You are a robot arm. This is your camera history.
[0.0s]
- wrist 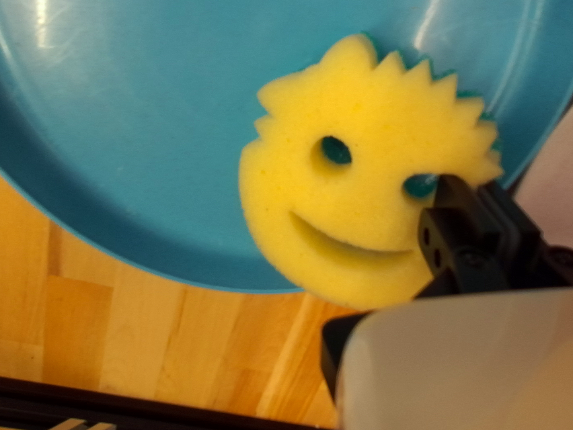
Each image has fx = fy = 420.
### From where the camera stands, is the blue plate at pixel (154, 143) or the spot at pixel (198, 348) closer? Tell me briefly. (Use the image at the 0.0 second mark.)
Going with the blue plate at pixel (154, 143).

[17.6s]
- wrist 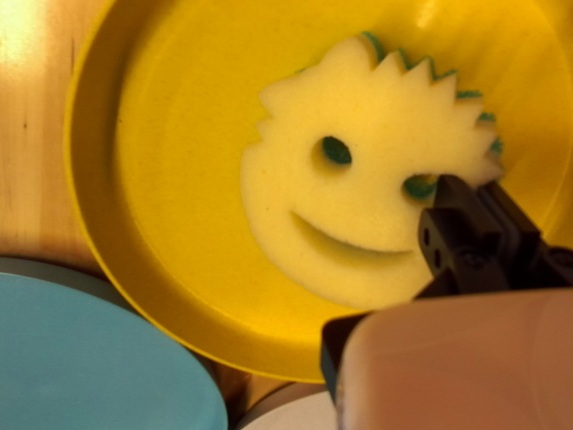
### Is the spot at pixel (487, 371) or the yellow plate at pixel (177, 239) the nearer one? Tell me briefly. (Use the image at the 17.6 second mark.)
The spot at pixel (487, 371) is the nearer one.

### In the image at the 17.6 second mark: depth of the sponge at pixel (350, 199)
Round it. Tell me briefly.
Roughly 16cm.

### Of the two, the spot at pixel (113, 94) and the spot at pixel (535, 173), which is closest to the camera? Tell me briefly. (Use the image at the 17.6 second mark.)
The spot at pixel (113, 94) is nearer.

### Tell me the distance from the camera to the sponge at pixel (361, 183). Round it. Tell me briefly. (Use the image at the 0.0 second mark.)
16cm or so.

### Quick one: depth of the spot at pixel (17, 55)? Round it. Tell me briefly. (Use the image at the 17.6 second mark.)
18cm, roughly.

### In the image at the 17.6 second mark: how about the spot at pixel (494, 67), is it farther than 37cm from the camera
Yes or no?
no

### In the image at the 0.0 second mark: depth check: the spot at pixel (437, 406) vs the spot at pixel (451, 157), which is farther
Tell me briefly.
It would be the spot at pixel (451, 157).

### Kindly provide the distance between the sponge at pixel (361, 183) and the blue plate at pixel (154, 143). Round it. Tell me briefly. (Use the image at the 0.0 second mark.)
My estimate is 10cm.

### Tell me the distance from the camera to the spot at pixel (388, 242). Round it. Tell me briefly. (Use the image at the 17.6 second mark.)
Somewhere near 16cm.

